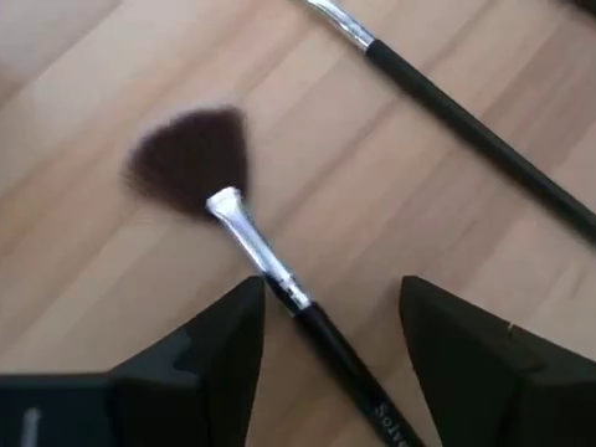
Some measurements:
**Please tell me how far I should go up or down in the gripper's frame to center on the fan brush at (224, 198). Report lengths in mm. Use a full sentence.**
The gripper's vertical error to the fan brush at (224, 198), expressed in its own frame, is 25 mm up.

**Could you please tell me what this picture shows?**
A fan-shaped brush with a black handle lies on a wooden surface between two dark gripper fingers, with another slim black-handled tool partly in view at the upper right.

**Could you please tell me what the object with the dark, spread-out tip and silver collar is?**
It is a fan brush.

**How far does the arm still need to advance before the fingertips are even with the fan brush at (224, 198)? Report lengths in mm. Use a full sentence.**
Along the tool axis, the fan brush at (224, 198) sits beyond the tool tip by 9 mm.

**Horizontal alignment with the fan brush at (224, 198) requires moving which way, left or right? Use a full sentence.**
From the hand's current position, the fan brush at (224, 198) is to the left.

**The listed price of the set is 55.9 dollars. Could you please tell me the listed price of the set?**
The listed price of the set is 55.9 dollars.

